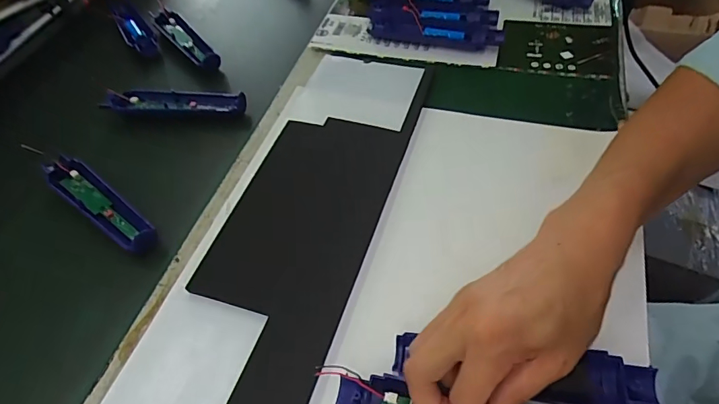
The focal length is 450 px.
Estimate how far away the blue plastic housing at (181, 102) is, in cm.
53.0
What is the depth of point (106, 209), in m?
0.439
